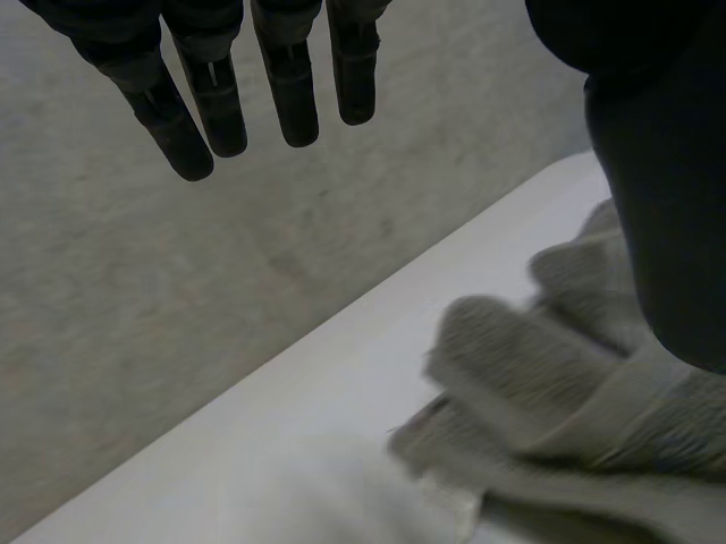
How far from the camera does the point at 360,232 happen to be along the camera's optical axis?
70.1 centimetres

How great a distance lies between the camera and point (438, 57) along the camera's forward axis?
78.6 centimetres

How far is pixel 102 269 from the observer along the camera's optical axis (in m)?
0.529

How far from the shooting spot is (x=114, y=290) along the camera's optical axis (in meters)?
0.534

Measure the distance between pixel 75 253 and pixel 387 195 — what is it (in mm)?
444

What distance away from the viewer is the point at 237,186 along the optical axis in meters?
0.610

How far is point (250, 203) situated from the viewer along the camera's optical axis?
0.618 m

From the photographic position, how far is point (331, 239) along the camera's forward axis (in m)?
0.678

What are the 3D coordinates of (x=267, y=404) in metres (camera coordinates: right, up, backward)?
(-0.107, -0.142, -0.492)

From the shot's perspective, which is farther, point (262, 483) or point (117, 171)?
point (117, 171)

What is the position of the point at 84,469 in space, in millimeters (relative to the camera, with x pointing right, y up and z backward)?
(-326, -227, -515)

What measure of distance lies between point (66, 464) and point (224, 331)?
0.228 m

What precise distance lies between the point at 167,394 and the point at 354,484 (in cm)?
35.2

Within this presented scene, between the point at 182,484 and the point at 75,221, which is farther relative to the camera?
the point at 75,221

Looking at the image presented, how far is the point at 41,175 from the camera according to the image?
501 mm

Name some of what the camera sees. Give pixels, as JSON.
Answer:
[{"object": "towel", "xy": [545, 385]}]

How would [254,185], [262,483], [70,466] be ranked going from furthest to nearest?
[254,185] > [70,466] > [262,483]

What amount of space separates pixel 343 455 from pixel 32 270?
41.5 centimetres
